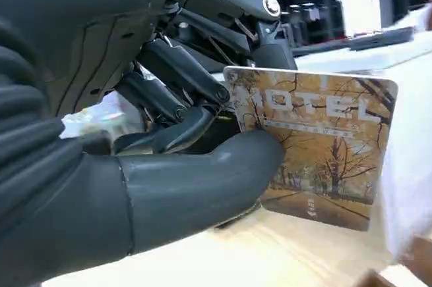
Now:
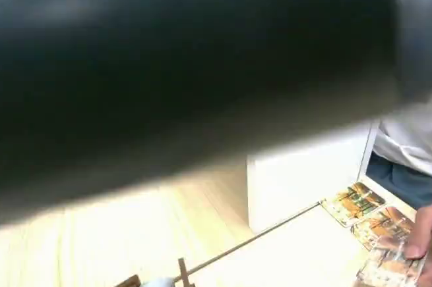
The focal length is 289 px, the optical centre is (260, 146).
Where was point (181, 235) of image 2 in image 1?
[329, 282]
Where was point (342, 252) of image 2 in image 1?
out of view
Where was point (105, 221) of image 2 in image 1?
out of view
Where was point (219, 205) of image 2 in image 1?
[347, 247]
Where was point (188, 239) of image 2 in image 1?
[338, 283]
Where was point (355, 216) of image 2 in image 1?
out of view
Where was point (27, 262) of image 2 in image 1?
out of view
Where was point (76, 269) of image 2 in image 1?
out of view
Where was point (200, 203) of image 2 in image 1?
[328, 251]
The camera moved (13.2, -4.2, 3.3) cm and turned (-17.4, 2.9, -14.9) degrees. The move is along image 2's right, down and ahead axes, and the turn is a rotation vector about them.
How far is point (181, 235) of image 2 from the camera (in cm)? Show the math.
In image 1: (329, 282)
Lens distortion: small
Corrected for the turn = (329, 282) rotated by (17.4, -2.9, 14.9) degrees = (285, 195)
Shift in x = 285 - 181 = 104 px
Pixels from centre = 285 - 260 = 25 px
Depth = (focal length * move right - pixels from centre * move ahead) / shift = (289 * 13.2 - 25 * 3.3) / 104 = (3814.8 - 82.5) / 104 = 3732.3 / 104 = 35.9 cm
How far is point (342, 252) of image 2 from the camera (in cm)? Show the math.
In image 1: out of view, so can't triangulate
Estimated depth ~ 34.1 cm
